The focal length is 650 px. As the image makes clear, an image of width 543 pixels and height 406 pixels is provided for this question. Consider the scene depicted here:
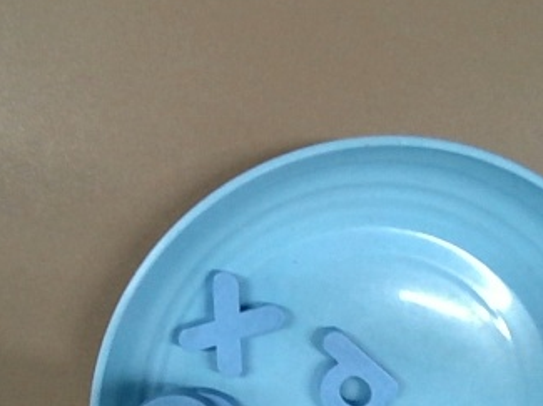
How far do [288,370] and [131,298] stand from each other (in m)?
0.065

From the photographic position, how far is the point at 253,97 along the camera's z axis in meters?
0.239

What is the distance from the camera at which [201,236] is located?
21.6 centimetres

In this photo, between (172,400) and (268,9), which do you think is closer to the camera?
(172,400)

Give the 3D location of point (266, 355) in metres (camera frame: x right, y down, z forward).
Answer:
(-0.002, 0.056, 0.232)

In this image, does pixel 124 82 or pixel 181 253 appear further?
pixel 124 82

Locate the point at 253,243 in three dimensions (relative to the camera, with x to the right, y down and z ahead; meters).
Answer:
(-0.007, 0.014, 0.228)

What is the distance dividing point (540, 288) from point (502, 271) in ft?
0.047

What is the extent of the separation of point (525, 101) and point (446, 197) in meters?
0.048

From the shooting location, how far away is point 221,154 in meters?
0.238

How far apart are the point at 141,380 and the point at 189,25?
12.7cm

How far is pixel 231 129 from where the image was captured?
23.8cm

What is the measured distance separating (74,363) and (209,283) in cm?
6.0

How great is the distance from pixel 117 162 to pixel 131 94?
25 mm

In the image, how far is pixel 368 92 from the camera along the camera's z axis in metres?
0.241

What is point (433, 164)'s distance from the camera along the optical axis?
220 millimetres

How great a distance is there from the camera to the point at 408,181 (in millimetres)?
227

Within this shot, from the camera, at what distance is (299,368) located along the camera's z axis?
233mm

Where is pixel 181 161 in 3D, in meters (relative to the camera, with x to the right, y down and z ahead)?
(-0.033, -0.015, 0.237)

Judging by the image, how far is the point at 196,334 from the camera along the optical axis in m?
0.227
